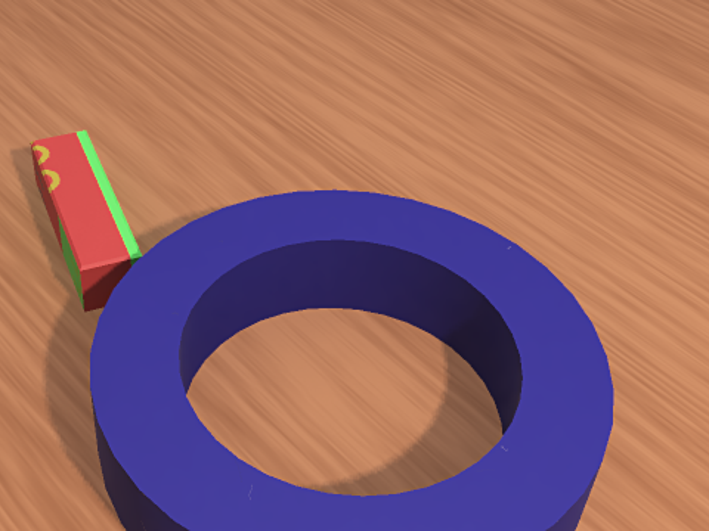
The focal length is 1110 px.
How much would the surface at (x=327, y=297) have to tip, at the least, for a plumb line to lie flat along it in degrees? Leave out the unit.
0
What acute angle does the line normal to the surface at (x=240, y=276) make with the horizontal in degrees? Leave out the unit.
0
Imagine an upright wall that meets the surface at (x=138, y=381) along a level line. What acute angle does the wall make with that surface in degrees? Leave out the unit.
90
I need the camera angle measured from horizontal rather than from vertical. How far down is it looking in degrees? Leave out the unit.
43
